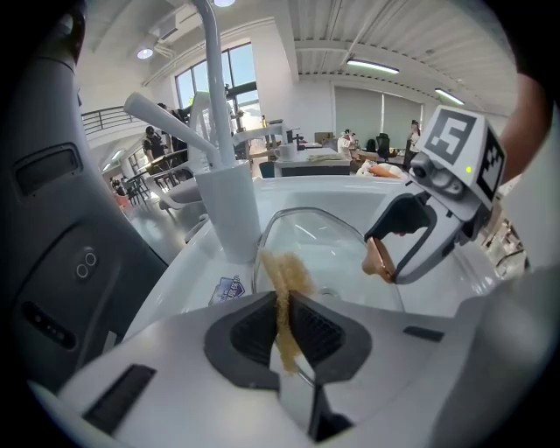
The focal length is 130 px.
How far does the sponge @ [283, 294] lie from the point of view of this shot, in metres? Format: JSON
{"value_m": 0.095}
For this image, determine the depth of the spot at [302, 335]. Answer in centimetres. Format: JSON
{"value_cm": 8.2}
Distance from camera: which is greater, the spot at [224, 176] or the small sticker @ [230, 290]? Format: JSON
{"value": "small sticker @ [230, 290]"}
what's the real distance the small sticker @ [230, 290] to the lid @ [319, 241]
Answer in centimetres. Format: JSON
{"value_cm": 29.5}
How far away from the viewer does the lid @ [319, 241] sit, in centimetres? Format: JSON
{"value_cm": 37.0}
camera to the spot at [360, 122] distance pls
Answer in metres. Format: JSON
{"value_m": 3.272}
